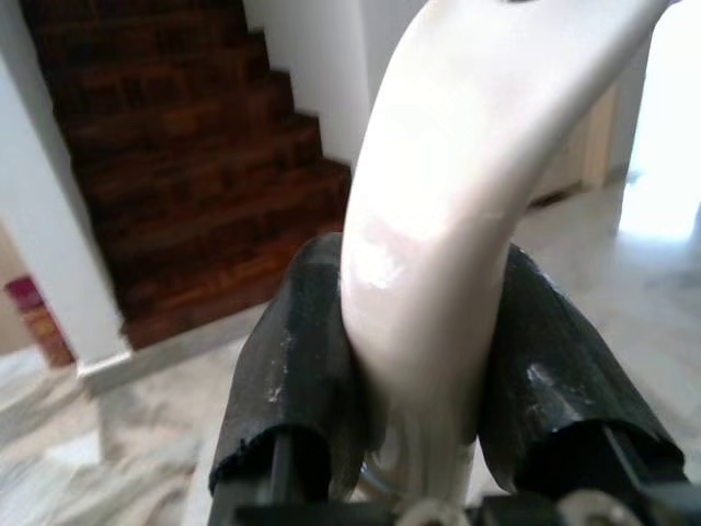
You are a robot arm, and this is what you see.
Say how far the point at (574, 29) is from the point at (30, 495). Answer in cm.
130.9 centimeters
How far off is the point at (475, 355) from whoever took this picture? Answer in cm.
6.1 centimeters
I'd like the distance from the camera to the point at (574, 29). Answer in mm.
72 millimeters
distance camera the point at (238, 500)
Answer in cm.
8.1 centimeters
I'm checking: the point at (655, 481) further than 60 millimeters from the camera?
yes
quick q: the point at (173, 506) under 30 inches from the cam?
no
